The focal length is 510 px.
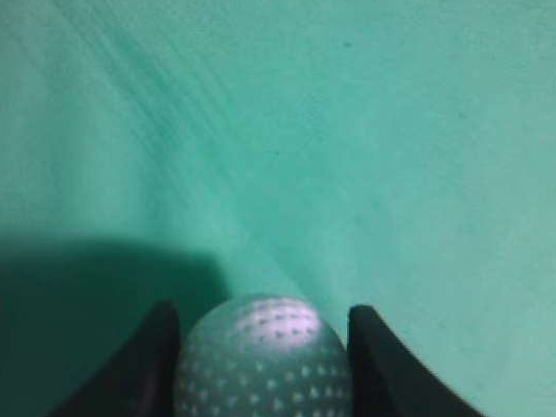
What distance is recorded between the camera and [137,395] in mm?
79

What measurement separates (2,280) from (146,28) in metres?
0.10

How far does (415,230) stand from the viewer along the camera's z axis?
191 millimetres

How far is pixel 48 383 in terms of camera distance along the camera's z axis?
17.7cm

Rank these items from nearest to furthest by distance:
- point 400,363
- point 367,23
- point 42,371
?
point 400,363 < point 42,371 < point 367,23

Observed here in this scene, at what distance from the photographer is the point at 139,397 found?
79 mm

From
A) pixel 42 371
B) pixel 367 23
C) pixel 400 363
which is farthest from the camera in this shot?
pixel 367 23

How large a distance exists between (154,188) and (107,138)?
2.5 cm

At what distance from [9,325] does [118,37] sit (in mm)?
110

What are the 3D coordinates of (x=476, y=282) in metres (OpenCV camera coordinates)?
(0.072, 0.027, 0.190)

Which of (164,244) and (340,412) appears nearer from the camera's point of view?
(340,412)

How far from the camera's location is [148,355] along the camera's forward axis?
0.09 m

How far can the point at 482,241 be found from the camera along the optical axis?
191 mm

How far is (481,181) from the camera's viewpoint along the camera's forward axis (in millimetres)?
194

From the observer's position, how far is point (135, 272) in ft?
0.59

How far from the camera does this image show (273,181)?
0.19m

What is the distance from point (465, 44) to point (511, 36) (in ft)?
0.06

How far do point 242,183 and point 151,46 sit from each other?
0.06 m

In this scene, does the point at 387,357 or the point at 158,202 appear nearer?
the point at 387,357

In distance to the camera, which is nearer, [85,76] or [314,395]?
[314,395]

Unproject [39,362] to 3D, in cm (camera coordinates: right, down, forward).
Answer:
(-8.2, 5.3, 17.7)

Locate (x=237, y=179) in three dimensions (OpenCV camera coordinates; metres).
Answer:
(-0.015, -0.011, 0.187)
